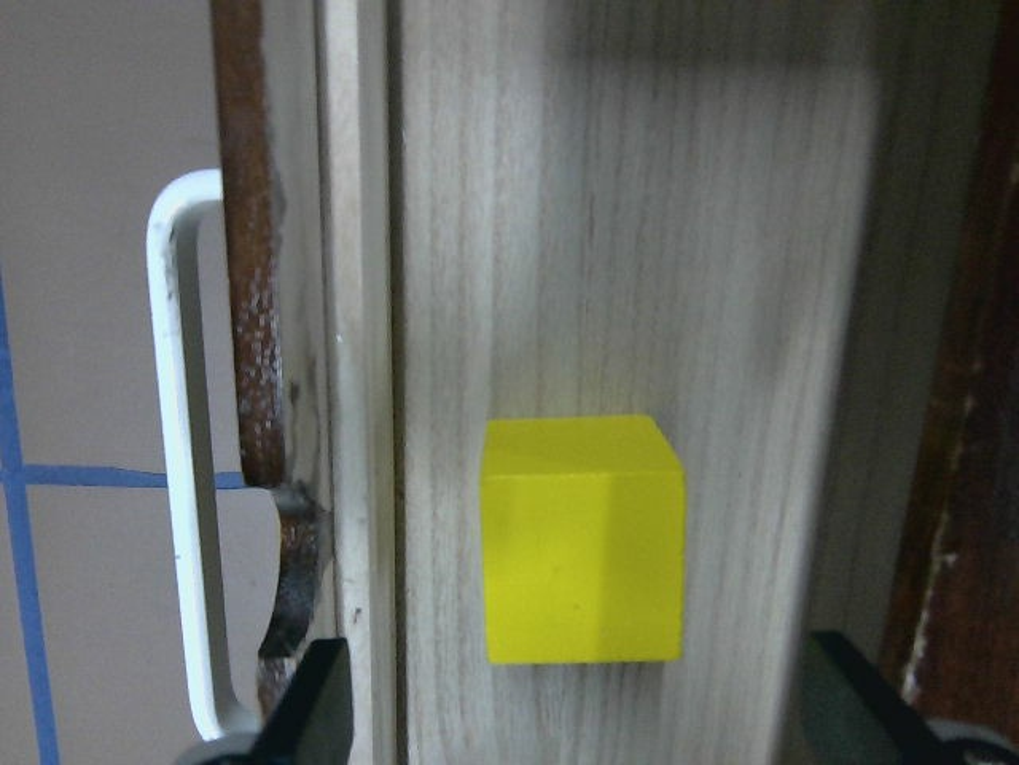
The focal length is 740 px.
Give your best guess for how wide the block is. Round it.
0.05 meters
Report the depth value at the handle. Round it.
0.19 meters
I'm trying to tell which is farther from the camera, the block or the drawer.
The drawer
